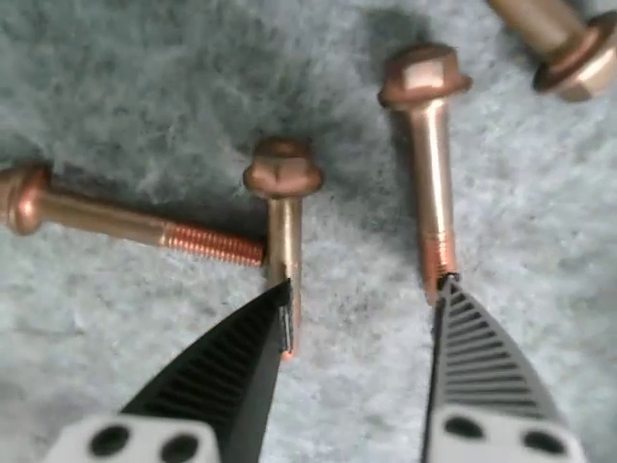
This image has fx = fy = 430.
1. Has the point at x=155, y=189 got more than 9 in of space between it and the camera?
No.
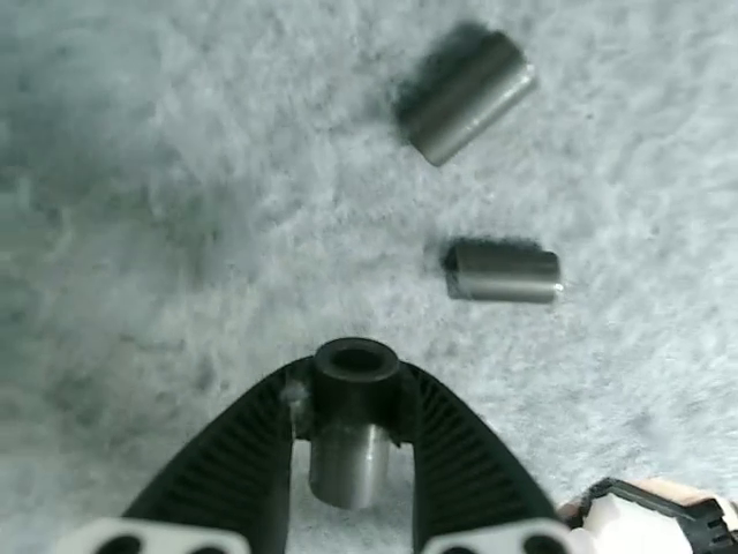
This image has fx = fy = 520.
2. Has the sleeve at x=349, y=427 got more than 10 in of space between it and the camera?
No.
